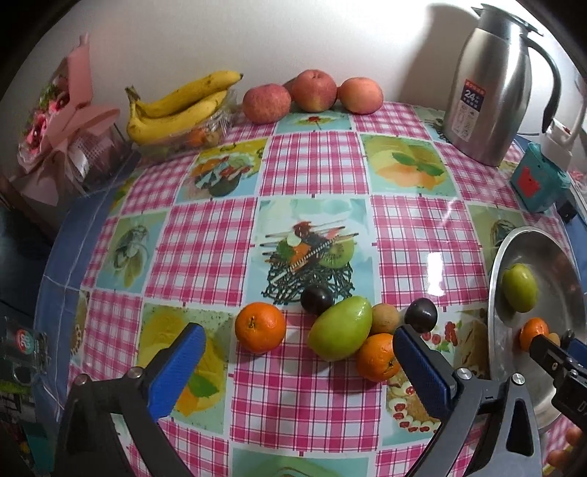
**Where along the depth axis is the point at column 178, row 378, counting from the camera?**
3.0 in

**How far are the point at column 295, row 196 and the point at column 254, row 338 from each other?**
6.2 in

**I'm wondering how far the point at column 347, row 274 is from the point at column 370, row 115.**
11.6 in

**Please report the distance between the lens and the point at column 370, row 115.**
12.3 in

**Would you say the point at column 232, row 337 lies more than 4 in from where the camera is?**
yep

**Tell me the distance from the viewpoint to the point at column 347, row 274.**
7.8 in

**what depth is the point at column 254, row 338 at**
6.0 in

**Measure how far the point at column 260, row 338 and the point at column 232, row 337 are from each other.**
1.8 in

